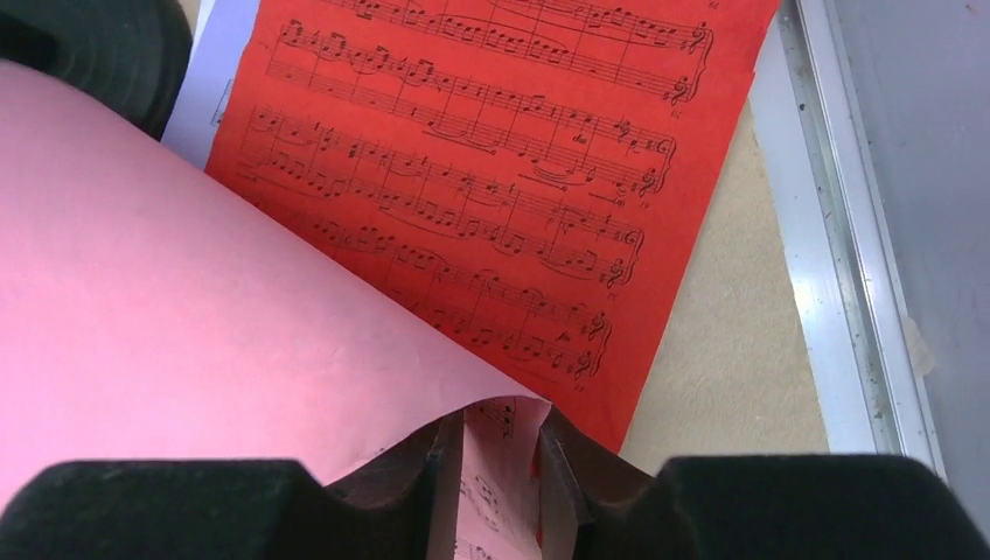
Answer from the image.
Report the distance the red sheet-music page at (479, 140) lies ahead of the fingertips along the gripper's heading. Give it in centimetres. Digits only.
11

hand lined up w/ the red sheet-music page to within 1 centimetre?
no

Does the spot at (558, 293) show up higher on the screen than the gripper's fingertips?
yes

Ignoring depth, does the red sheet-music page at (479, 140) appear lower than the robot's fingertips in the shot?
no

